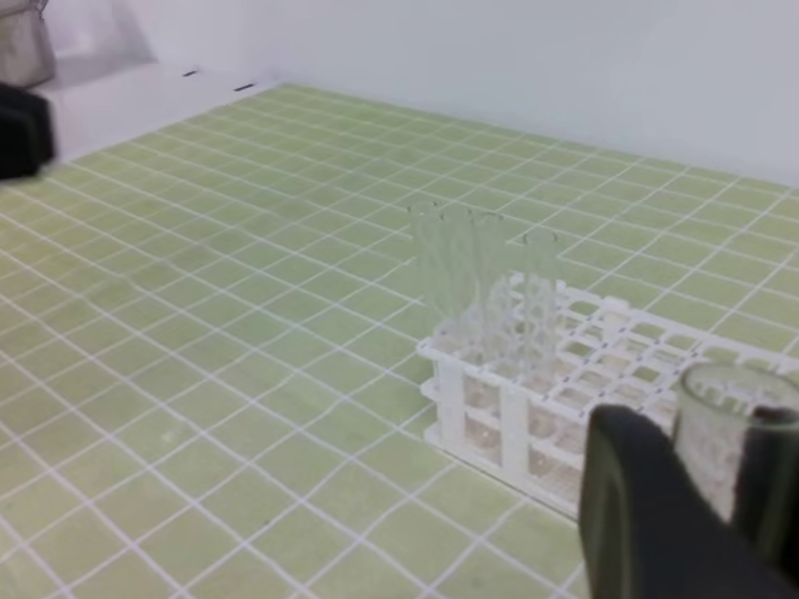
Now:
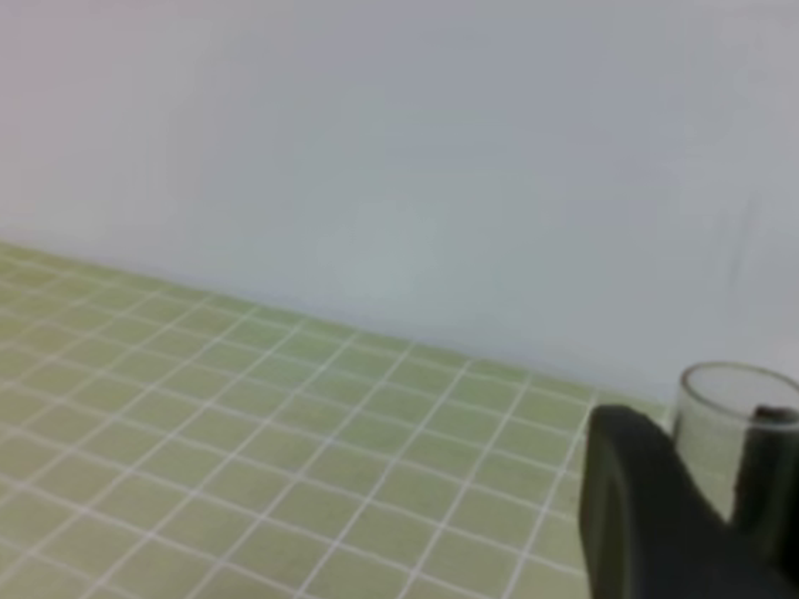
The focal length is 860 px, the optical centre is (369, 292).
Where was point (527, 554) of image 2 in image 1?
[759, 288]
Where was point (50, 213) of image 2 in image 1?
[404, 75]
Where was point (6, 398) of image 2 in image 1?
[379, 188]
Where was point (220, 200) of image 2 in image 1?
[536, 54]
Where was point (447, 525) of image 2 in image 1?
[698, 269]
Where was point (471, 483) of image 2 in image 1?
[723, 248]
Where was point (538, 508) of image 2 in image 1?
[776, 264]
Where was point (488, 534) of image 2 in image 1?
[730, 276]
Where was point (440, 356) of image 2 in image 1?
[712, 175]
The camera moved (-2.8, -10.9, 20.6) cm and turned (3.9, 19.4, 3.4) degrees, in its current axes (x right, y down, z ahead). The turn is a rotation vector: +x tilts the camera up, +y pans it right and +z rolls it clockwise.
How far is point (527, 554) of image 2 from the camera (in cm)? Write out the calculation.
In image 1: (759, 288)
Lens distortion: small
Without the rotation = (759, 288) rotated by (-3.9, -19.4, -3.4) degrees = (445, 332)
Shift in y = 332 - 554 = -222 px
Pixels from centre = 332 - 292 = 40 px
Depth = (focal length * move down - pixels from centre * move ahead) / shift = (860 * (-10.9) - 40 * 20.6) / (-222) = (-9374 - 824) / (-222) = -10198 / (-222) = 45.9 cm
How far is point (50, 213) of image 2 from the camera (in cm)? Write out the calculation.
In image 1: (404, 75)
Lens distortion: small
Without the rotation = (404, 75) rotated by (-3.9, -19.4, -3.4) degrees = (95, 135)
Shift in y = 135 - 213 = -78 px
Pixels from centre = 135 - 292 = -157 px
Depth = (focal length * move down - pixels from centre * move ahead) / shift = (860 * (-10.9) - (-157) * 20.6) / (-78) = (-9374 - (-3234.2)) / (-78) = -6139.8 / (-78) = 78.7 cm
